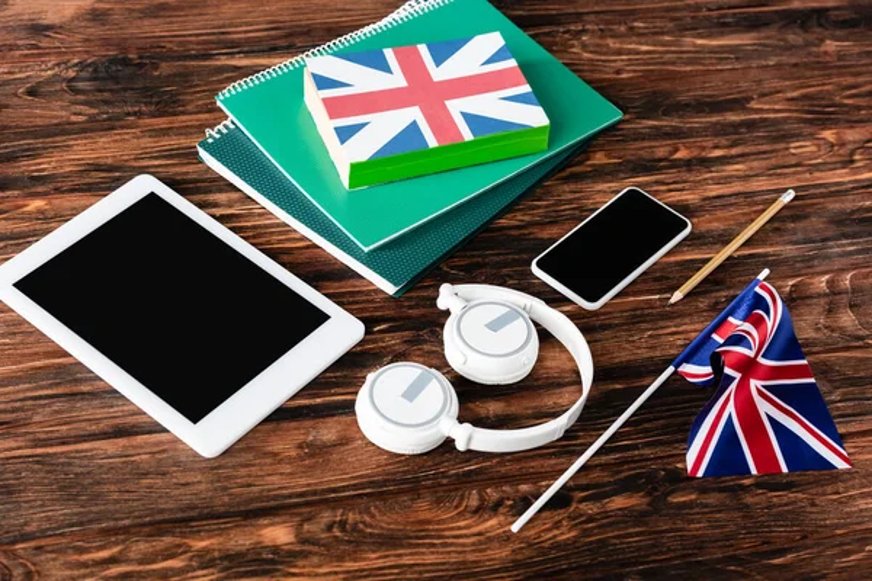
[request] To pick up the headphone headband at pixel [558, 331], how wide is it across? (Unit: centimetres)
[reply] Around 13.9 cm
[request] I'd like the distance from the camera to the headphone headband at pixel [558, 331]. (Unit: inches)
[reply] Around 55.1 in
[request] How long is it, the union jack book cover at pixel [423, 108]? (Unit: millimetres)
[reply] Around 212 mm
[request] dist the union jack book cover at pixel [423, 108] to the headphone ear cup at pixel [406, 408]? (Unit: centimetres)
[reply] Around 30.4 cm
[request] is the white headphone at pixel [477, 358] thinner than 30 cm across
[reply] Yep
